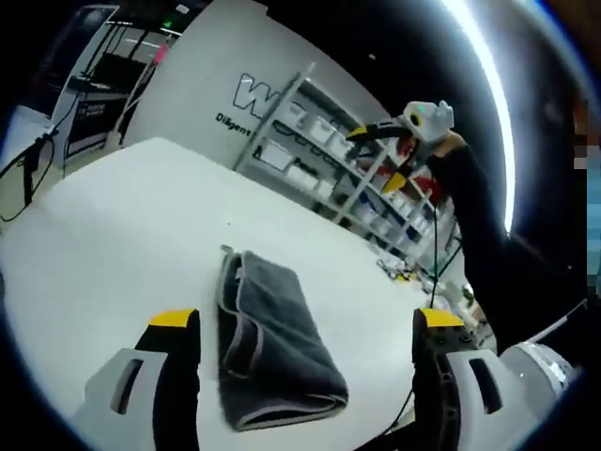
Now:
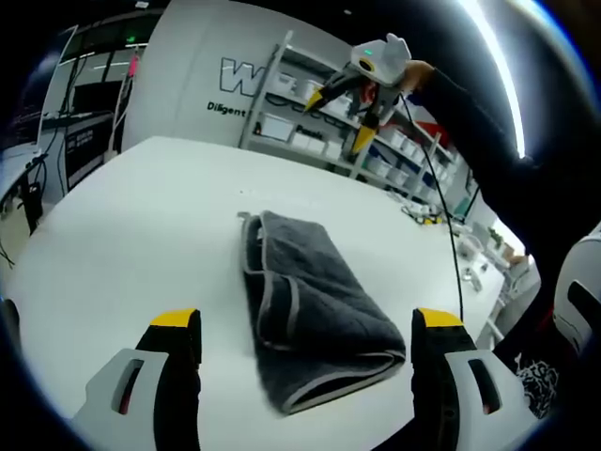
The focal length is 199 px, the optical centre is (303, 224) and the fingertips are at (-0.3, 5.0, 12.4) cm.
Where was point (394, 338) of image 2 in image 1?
[339, 386]
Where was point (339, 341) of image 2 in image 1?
[292, 381]
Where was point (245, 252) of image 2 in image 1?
[222, 287]
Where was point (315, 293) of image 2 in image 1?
[278, 341]
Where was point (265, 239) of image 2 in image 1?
[242, 279]
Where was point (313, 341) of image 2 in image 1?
[269, 377]
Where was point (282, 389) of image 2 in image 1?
[238, 409]
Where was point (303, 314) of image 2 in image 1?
[265, 355]
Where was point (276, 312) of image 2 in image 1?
[243, 350]
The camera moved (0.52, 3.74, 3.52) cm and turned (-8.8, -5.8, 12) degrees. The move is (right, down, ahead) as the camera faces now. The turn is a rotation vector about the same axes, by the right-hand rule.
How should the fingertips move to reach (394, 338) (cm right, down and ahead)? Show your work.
Same point in image 1: (339, 386)
Lens distortion: too large to triangulate
Depth: about 20.1 cm
Right of the camera: about 11.5 cm
Down from the camera: about 14.3 cm
Offset = (right, down, depth) - fingertips = (11.5, 14.3, 20.1) - (-0.3, 5.0, 12.4) = (11.8, 9.3, 7.7) cm
Is that point where the fingertips would close? no
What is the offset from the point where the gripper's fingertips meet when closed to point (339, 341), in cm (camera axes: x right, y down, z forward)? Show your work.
Same point in image 1: (292, 381)
Lens distortion: too large to triangulate
Depth: about 17.5 cm
Right of the camera: about 3.6 cm
Down from the camera: about 11.9 cm
Offset = (right, down, depth) - fingertips = (3.6, 11.9, 17.5) - (-0.3, 5.0, 12.4) = (3.9, 6.9, 5.1) cm
Is that point where the fingertips would close? no
